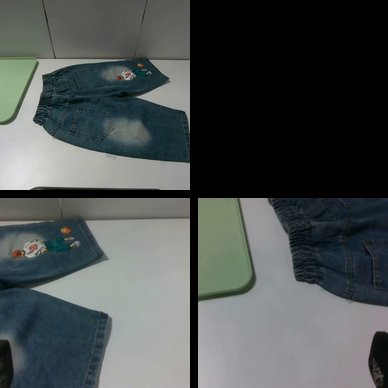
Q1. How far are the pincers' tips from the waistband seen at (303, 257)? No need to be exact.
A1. About 28 centimetres.

